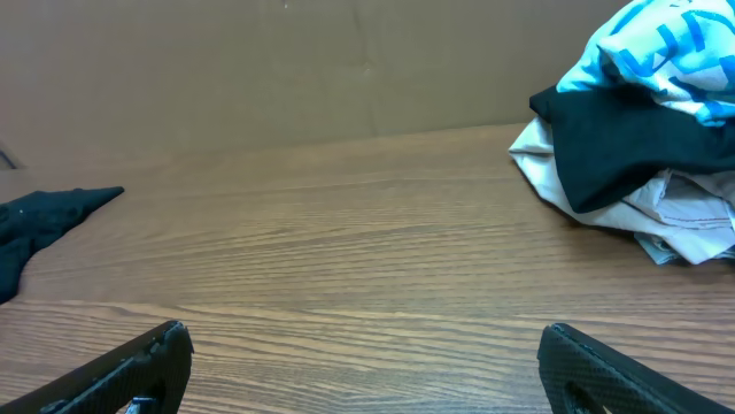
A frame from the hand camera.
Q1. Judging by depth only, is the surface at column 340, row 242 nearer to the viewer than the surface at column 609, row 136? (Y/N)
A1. N

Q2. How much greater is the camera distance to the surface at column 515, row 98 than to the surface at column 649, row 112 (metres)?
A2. 0.274 m

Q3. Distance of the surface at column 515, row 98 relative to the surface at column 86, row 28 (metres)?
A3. 0.693 m

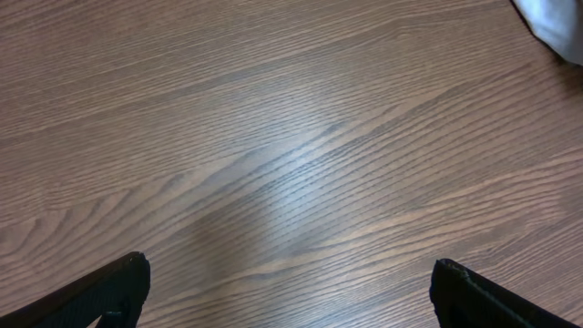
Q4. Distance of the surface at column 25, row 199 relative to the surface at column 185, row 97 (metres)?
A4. 0.192 m

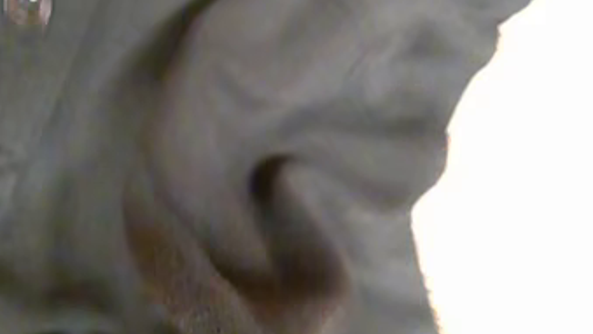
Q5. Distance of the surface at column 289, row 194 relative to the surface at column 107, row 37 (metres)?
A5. 0.069 m

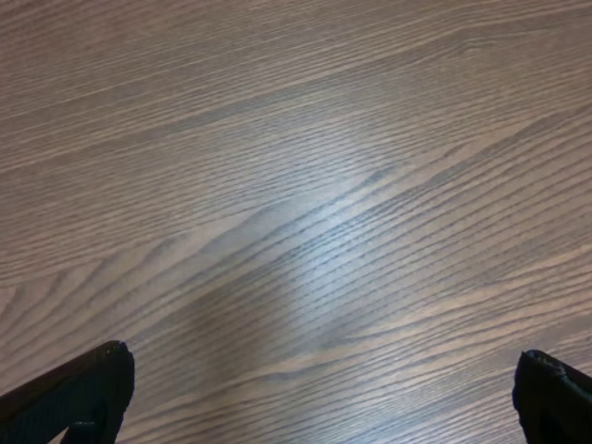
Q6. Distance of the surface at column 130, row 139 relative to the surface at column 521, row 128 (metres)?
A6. 0.337 m

